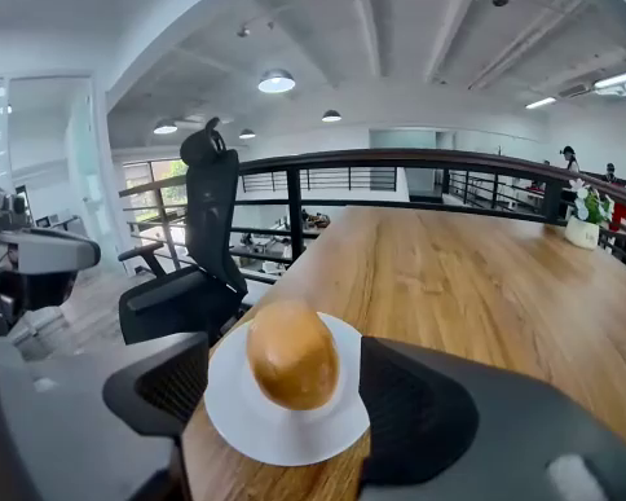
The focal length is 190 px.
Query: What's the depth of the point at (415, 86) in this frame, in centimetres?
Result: Approximately 398.8 centimetres
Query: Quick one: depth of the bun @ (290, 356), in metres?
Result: Approximately 0.118 metres
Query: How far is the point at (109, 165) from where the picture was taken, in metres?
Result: Approximately 1.232 metres
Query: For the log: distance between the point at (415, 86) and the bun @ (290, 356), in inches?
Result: Approximately 255.4 inches
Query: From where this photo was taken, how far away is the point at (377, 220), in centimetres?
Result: Approximately 57.9 centimetres
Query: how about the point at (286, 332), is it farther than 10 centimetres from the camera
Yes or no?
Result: Yes
